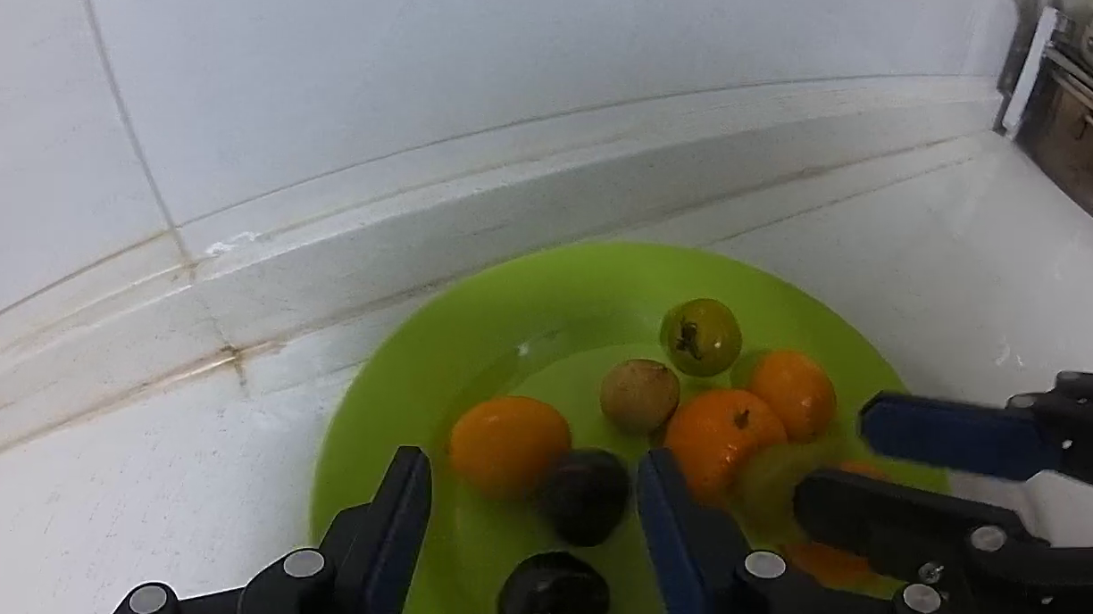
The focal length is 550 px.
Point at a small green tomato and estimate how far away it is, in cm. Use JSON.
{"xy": [702, 337], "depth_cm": 18.9}
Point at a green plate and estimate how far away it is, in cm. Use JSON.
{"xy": [365, 452], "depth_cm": 16.7}
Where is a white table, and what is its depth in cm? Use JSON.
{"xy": [121, 520], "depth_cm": 16.0}
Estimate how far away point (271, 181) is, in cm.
18.9
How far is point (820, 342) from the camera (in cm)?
19.9
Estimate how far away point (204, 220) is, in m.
0.184
